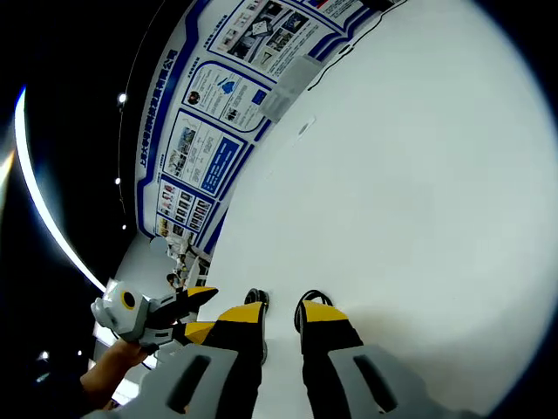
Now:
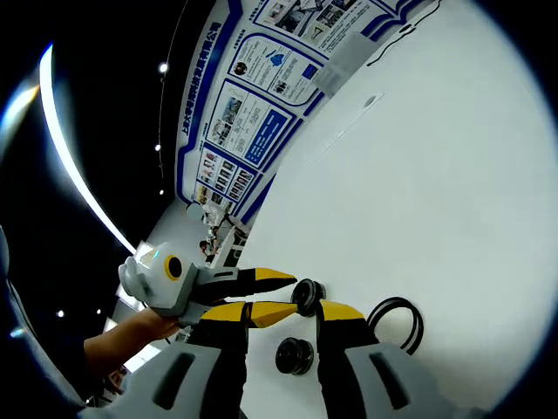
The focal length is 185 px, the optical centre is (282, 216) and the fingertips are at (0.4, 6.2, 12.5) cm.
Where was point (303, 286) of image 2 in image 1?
[251, 295]
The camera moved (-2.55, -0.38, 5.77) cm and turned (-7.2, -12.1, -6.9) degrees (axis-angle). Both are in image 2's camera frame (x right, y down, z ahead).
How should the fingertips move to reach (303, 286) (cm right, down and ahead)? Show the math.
Same point in image 1: (251, 295)
Lens distortion: too large to triangulate
Depth by eye: about 19.4 cm
Right of the camera: about 2.4 cm
Down from the camera: about 7.8 cm
From the fingertips = (right, down, depth) - fingertips = (2.4, 7.8, 19.4) - (0.4, 6.2, 12.5) = (2.0, 1.6, 6.9) cm
Between the fingers? no
